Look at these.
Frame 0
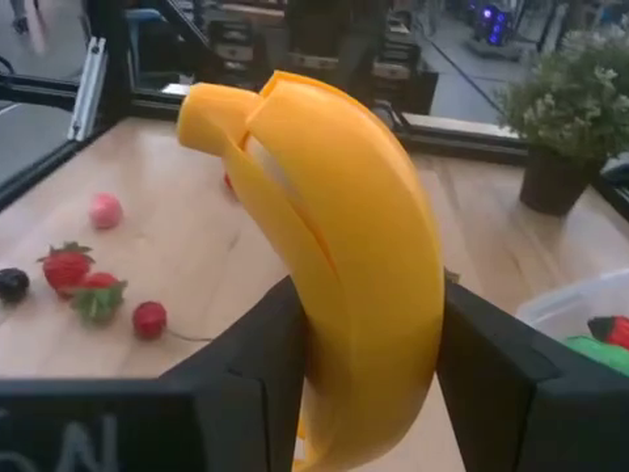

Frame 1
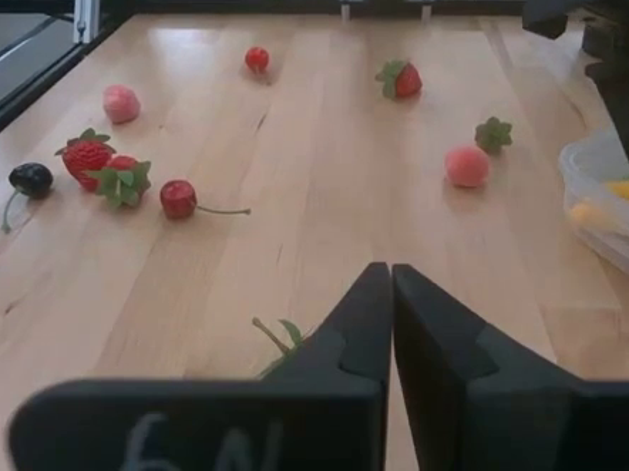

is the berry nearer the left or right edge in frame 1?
Right
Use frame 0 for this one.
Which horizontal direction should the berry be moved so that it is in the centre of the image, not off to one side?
Right
